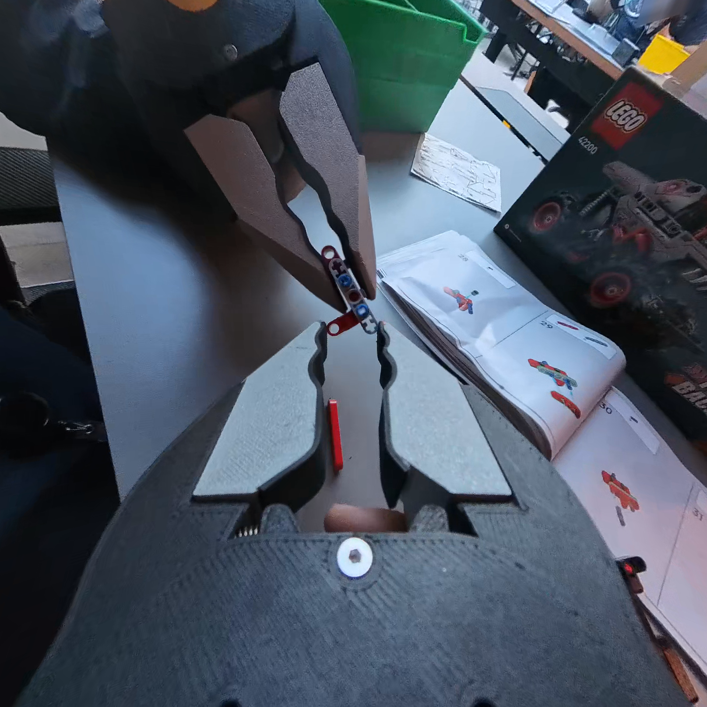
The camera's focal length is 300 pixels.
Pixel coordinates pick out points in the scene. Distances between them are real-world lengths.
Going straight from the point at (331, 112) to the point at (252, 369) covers thirteen centimetres.
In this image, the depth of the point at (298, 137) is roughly thirteen centimetres.
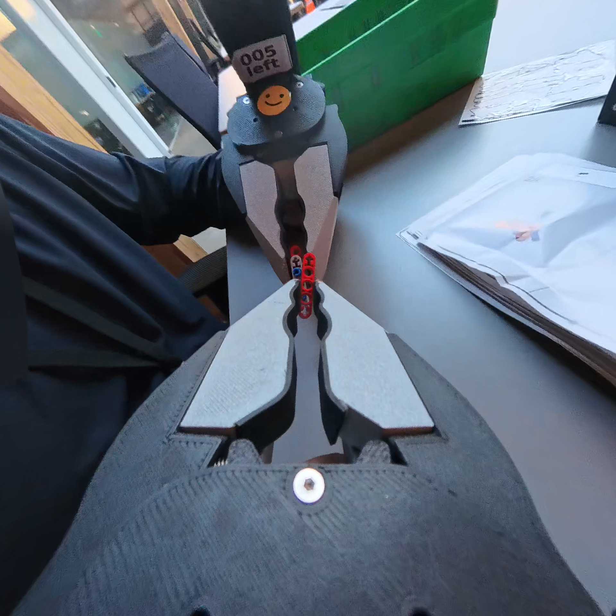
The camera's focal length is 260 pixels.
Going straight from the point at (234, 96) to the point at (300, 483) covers one hundred twelve centimetres.
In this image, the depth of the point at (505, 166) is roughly twenty-three centimetres.
